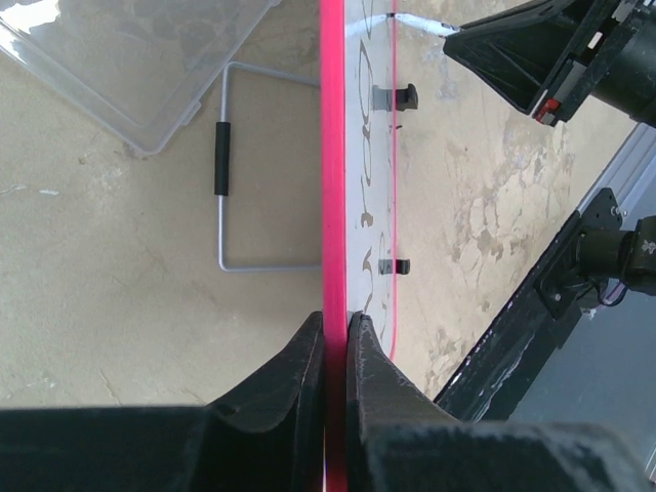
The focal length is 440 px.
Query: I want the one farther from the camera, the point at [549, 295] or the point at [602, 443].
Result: Probably the point at [549, 295].
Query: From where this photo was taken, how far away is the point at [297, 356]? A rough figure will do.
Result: Estimated at 105 millimetres.
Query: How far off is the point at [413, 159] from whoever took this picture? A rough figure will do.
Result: About 422 millimetres from the camera.
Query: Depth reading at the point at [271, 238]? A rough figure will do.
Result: The camera is 356 millimetres from the point at [271, 238].
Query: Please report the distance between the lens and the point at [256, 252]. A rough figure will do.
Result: The depth is 351 millimetres.
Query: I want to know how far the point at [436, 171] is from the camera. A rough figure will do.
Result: That's 438 millimetres.
